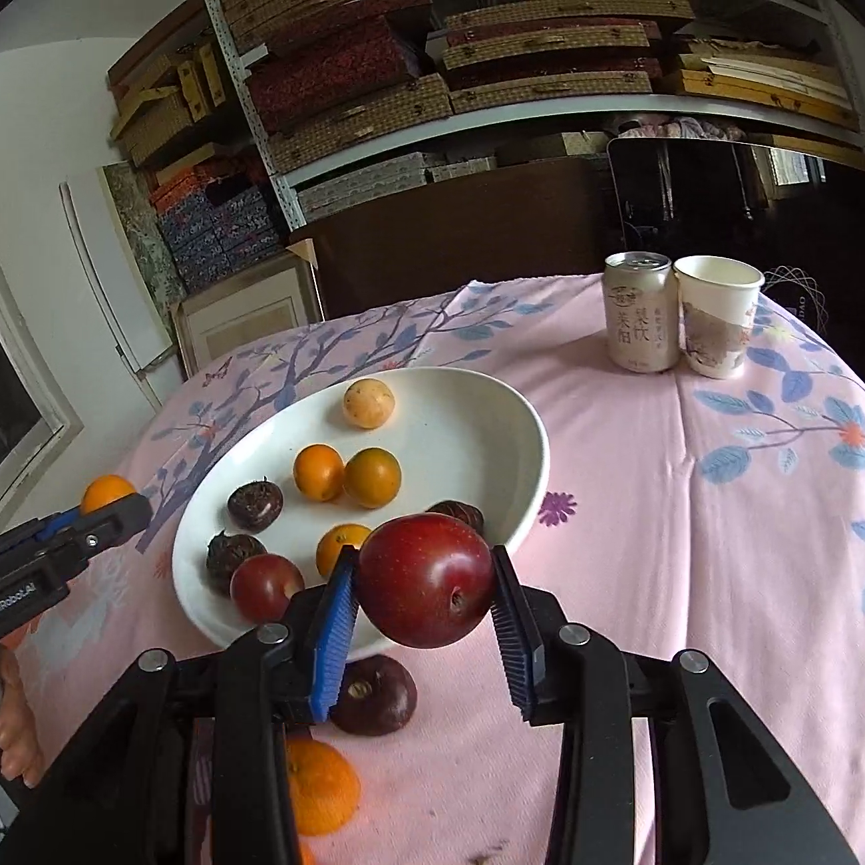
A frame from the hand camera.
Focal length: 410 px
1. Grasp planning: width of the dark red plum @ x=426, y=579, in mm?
Approximately 37 mm.
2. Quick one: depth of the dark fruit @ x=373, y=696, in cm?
Approximately 15.4 cm.
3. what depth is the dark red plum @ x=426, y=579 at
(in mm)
Approximately 97 mm.
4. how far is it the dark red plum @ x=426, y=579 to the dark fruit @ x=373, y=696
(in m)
Approximately 0.096 m.
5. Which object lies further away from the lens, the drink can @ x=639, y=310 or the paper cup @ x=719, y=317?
The drink can.
